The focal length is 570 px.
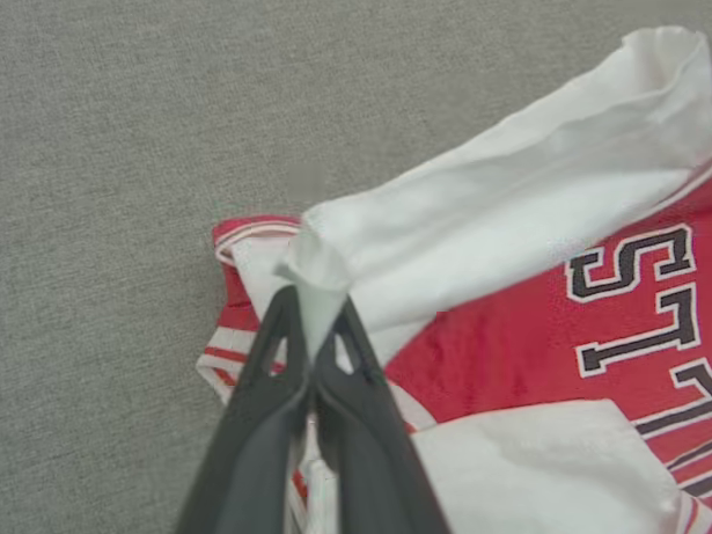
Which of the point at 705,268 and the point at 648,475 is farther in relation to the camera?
the point at 705,268

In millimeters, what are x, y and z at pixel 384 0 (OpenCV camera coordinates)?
(14, -136, 289)

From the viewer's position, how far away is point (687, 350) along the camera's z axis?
0.256m

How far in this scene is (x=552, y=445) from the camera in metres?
0.218

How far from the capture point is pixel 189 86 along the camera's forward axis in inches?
9.67

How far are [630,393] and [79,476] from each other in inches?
8.49

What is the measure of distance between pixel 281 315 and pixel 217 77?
19.0cm

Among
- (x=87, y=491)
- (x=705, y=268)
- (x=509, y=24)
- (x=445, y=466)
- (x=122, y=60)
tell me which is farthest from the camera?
(x=509, y=24)

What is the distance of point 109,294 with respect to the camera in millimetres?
207

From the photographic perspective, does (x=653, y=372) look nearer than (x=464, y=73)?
Yes

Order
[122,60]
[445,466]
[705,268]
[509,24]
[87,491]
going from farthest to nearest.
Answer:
[509,24]
[705,268]
[122,60]
[445,466]
[87,491]

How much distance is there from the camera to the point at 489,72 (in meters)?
0.283

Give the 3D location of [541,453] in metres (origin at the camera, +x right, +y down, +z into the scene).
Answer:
(0.068, 0.069, 0.217)

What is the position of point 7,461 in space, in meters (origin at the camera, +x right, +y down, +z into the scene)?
(-0.120, 0.068, 0.181)

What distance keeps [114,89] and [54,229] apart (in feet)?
0.231

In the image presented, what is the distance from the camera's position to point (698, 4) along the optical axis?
0.339 metres

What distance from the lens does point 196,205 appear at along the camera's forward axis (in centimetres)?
22.6

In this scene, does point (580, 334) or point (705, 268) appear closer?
point (580, 334)

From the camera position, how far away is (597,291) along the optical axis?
0.253 meters

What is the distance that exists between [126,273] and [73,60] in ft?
0.350

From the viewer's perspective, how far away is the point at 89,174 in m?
0.221

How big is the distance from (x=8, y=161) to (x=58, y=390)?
0.322 ft

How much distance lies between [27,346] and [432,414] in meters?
0.152
